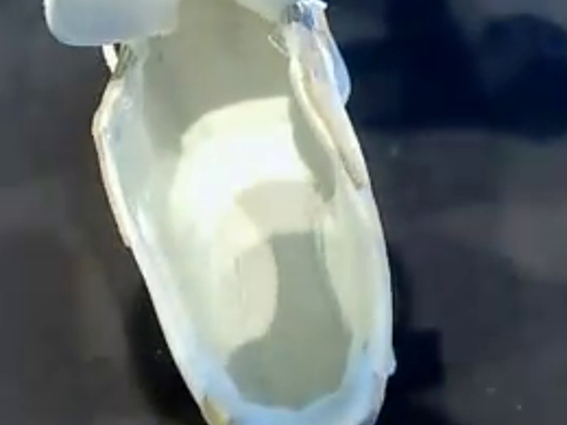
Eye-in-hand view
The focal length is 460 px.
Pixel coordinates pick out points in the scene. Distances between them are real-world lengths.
* **straight-line distance the point at (x=459, y=31) to the point at (x=112, y=262):** 24.5 cm.
* **straight-line distance the point at (x=136, y=131) to the point at (x=389, y=118):** 15.1 cm.
* **straight-line distance the point at (x=354, y=68) to the point at (x=430, y=81):** 4.5 cm.
* **depth reading for the point at (x=136, y=131):** 14.5 cm.
* **the point at (x=354, y=68) depth:** 25.6 cm.
